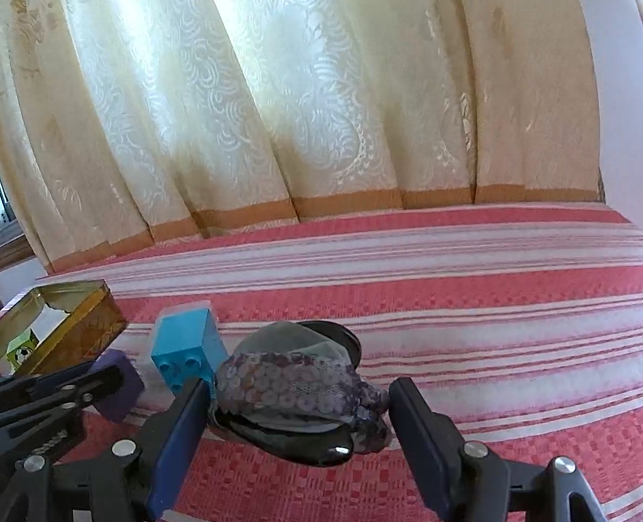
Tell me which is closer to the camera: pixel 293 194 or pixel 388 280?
pixel 388 280

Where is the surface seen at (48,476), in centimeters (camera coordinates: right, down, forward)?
(-6.6, 5.1, 4.6)

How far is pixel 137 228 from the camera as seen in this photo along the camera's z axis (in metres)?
0.495

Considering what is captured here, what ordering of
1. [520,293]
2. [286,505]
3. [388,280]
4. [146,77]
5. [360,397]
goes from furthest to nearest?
[146,77]
[388,280]
[520,293]
[286,505]
[360,397]

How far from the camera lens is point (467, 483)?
61mm

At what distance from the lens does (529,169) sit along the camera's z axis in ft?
1.341

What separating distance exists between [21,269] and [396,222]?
3.000ft

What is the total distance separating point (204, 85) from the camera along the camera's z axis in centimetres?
36.9

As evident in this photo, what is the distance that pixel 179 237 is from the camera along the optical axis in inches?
19.75

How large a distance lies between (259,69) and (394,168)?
0.229m

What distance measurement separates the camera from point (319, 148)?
0.426 m

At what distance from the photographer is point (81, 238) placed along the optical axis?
0.508m

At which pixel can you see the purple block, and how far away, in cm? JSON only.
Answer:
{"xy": [121, 393], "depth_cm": 17.3}

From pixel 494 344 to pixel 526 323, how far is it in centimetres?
3.9

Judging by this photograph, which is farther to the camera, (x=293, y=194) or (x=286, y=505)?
(x=293, y=194)

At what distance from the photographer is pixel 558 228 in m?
0.345

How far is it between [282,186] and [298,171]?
0.102 ft

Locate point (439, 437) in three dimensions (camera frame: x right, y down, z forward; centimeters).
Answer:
(3.3, 4.6, 7.5)
